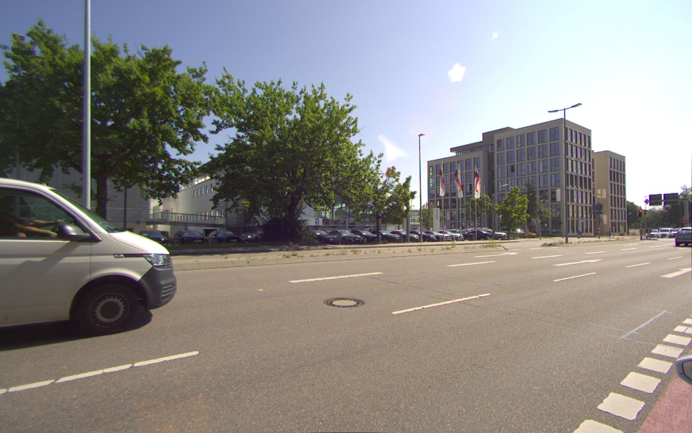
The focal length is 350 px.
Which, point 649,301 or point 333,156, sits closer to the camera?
point 649,301

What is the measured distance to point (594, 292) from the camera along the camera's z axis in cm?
758

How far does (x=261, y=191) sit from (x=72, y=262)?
18.7 metres

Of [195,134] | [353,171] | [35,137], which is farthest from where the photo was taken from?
[353,171]

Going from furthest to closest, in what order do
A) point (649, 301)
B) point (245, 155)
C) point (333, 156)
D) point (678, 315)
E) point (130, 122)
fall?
point (333, 156), point (245, 155), point (130, 122), point (649, 301), point (678, 315)

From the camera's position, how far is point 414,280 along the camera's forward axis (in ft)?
28.7

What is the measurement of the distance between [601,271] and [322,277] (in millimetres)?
8644

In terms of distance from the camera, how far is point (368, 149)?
25.5 meters

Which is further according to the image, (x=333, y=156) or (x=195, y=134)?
(x=333, y=156)

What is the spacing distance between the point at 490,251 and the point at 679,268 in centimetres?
655

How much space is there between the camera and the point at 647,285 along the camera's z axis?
8370 mm

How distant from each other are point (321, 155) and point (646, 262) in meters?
18.2

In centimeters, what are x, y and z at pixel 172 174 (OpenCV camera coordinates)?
(-1056, -259, 2129)

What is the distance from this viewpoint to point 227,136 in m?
26.7

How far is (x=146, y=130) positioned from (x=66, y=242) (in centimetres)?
1452

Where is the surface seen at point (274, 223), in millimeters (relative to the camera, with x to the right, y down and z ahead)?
(-5785, 323, 27837)

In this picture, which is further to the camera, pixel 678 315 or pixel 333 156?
pixel 333 156

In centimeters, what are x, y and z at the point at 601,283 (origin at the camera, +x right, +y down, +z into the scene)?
(619, 150, 869)

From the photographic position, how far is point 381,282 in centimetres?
851

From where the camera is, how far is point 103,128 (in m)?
16.9

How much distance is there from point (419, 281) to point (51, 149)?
1827cm

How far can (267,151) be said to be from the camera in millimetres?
24358

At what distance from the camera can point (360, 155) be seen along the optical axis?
27449 mm
